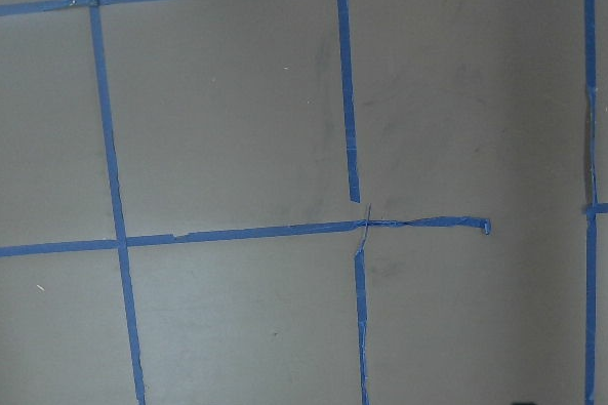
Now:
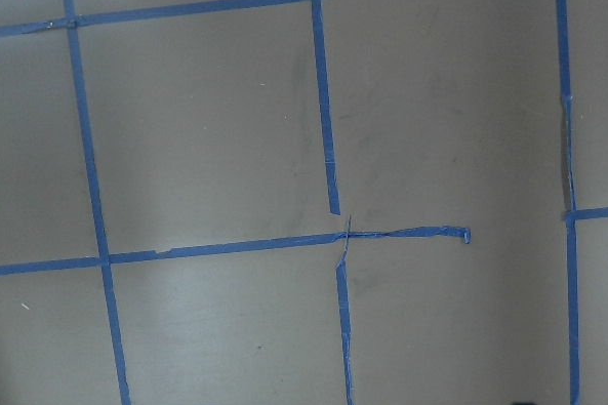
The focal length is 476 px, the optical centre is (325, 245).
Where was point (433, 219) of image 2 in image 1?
[453, 209]
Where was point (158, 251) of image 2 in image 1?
[176, 235]
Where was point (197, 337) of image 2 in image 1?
[213, 323]
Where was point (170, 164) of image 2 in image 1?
[190, 147]
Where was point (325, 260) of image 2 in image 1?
[343, 248]
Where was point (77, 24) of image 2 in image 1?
[100, 2]
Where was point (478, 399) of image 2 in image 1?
[493, 391]
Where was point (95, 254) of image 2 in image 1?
[112, 237]
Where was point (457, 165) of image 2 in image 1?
[480, 155]
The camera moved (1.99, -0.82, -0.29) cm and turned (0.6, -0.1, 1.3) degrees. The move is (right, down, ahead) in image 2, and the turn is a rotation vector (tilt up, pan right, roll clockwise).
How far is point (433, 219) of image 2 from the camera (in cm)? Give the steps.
In image 1: (453, 209)
Lens distortion: small
Corrected for the turn = (453, 209) rotated by (-0.6, 0.1, -1.3) degrees = (453, 211)
Disparity in x = 453 - 433 = 20 px
Pixels from centre = 453 - 325 = 128 px
Depth = (focal length × move right - pixels from centre × move ahead) / disparity = (476 × 1.99 - 128 × (-0.29)) / 20 = (947.24 - (-37.12)) / 20 = 984.36 / 20 = 49.2 cm
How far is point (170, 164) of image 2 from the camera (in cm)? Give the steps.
In image 1: (190, 147)
Lens distortion: small
Corrected for the turn = (190, 147) rotated by (-0.6, 0.1, -1.3) degrees = (189, 155)
Disparity in x = 189 - 170 = 19 px
Pixels from centre = 189 - 325 = -136 px
Depth = (focal length × move right - pixels from centre × move ahead) / disparity = (476 × 1.99 - (-136) × (-0.29)) / 19 = (947.24 - 39.44) / 19 = 907.8 / 19 = 47.8 cm
